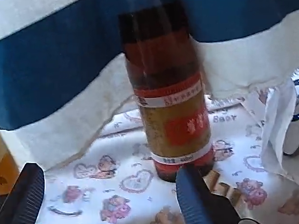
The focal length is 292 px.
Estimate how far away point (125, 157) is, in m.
0.333
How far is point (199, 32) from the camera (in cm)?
22.0
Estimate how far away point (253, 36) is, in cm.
20.1
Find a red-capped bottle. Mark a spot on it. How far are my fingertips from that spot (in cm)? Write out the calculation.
Where the fingertips would meet: at (113, 173), depth ~ 12.9 cm
Red-capped bottle: at (158, 58), depth ~ 23.7 cm
Ahead = object depth - fingertip depth = 23.7 - 12.9 = 10.8 cm
Right of the fingertips ~ 3.9 cm
Down from the fingertips ~ -6.5 cm
Total distance = sqrt(ahead**2 + right**2 + down**2) = sqrt(10.8**2 + 3.9**2 + (-6.5)**2) = 13.2 cm
